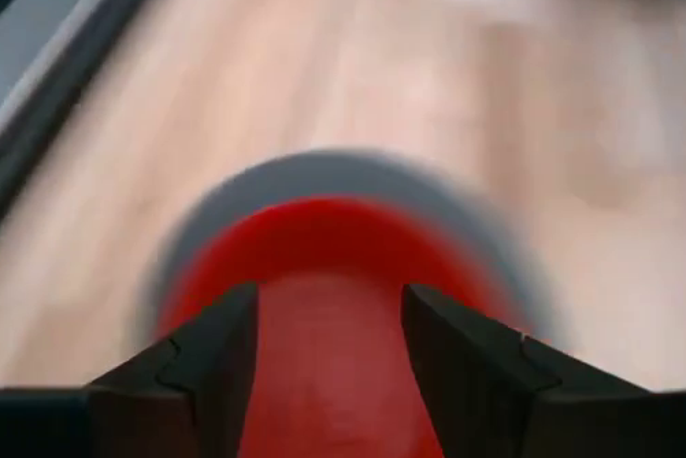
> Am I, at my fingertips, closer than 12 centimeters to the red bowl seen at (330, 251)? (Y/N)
Y
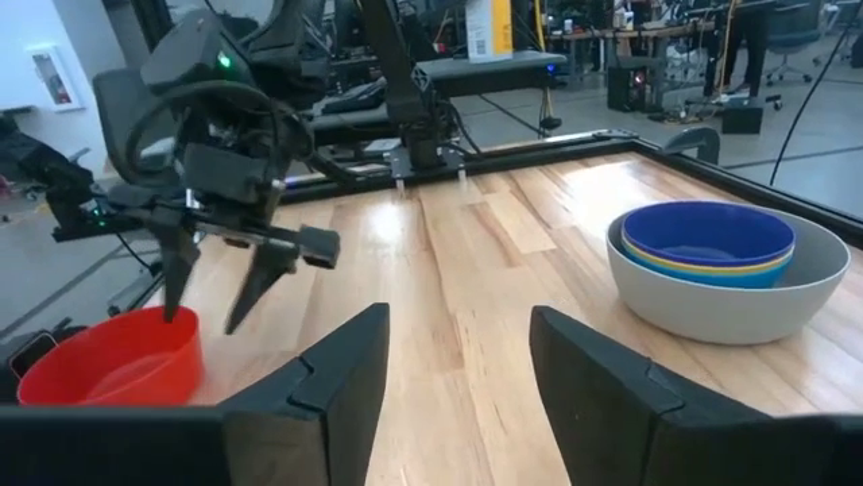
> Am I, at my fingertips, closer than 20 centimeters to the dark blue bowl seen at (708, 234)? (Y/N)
N
